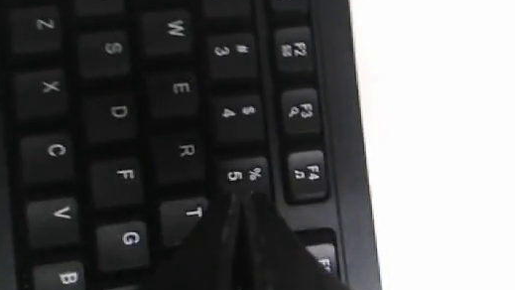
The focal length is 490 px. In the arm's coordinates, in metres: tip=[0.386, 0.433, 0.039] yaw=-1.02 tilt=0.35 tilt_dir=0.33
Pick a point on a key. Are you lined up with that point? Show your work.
Key: at (53, 220)
Spot straight below the gripper: (231, 227)
Error right in the image: about -0.052 m
Error up in the image: about 0.001 m
Image right, in the arm's axes = (cos(yaw), sin(yaw)) = (cos(-1.02), sin(-1.02)) = (0.523, -0.852)
Image up, in the arm's axes = (-sin(yaw), cos(yaw)) = (0.852, 0.523)
Move = error right * image right + error up * image up = -0.052 * (0.523, -0.852) + 0.001 * (0.852, 0.523) = (-0.026, 0.045) m
Goal = tip + move = (0.386, 0.433) + (-0.026, 0.045) = (0.360, 0.478) m
Distance to move = sqrt((-0.026)^2 + 0.045^2) = 0.052 m
Lined up (within 0.02 m)? 0.052 >= 0.02, so no
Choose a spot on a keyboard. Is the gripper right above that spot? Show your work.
Keyboard: at (134, 58)
Spot straight below the gripper: (231, 227)
Error right in the image: about -0.030 m
Error up in the image: about 0.050 m
Image right, in the arm's axes = (cos(yaw), sin(yaw)) = (cos(-1.02), sin(-1.02)) = (0.523, -0.852)
Image up, in the arm's axes = (-sin(yaw), cos(yaw)) = (0.852, 0.523)
Move = error right * image right + error up * image up = -0.030 * (0.523, -0.852) + 0.050 * (0.852, 0.523) = (0.027, 0.052) m
Goal = tip + move = (0.386, 0.433) + (0.027, 0.052) = (0.413, 0.485) m
Distance to move = sqrt(0.027^2 + 0.052^2) = 0.059 m
Lined up (within 0.02 m)? 0.059 >= 0.02, so no
